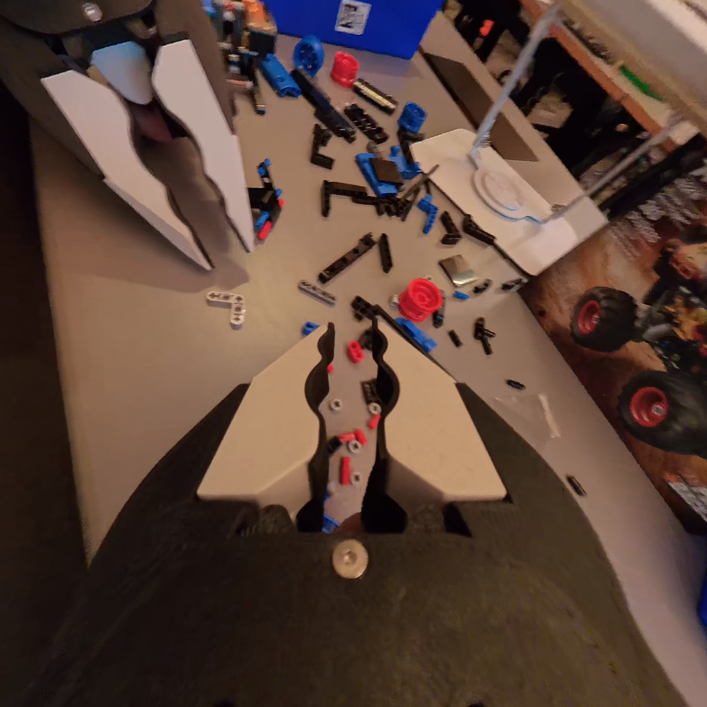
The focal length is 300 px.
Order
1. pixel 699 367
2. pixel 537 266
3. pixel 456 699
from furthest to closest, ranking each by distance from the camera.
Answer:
pixel 537 266
pixel 699 367
pixel 456 699

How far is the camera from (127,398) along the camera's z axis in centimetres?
15.8

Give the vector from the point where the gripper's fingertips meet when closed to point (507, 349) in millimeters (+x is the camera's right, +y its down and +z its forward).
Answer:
(142, 11, 121)

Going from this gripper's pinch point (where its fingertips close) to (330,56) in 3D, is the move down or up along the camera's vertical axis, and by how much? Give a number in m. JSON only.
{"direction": "up", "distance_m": 0.372}

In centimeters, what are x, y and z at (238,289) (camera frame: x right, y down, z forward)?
(-8.0, -4.5, 20.6)

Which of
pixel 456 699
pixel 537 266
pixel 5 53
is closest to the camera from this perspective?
pixel 456 699

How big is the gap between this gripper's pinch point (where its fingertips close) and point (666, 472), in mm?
307

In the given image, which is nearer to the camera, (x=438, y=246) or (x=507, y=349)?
(x=507, y=349)

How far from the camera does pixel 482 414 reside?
0.083 m

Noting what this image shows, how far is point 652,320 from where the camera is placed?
228 mm

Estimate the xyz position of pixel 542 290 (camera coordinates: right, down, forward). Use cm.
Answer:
(18.6, -6.2, 29.2)

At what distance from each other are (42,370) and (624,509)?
1.311ft

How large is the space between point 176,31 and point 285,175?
12.7 centimetres

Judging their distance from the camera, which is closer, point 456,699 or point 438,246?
point 456,699

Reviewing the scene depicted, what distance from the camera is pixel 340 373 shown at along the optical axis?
20.7 centimetres

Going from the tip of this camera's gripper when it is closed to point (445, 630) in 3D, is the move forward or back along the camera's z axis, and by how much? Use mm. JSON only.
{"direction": "back", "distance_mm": 110}

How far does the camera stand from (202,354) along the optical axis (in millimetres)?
181

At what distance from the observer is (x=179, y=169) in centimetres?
23.1

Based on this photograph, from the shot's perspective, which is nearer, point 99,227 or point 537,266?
point 99,227

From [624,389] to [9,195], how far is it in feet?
1.492

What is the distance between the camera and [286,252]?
23.4 cm

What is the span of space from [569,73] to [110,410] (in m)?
2.104

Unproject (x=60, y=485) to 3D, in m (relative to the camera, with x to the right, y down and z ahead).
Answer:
(-0.126, 0.057, 0.128)

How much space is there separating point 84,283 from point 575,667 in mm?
245

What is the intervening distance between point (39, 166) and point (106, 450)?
0.637ft

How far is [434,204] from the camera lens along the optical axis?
1.082 feet

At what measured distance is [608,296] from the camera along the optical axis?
0.248 metres
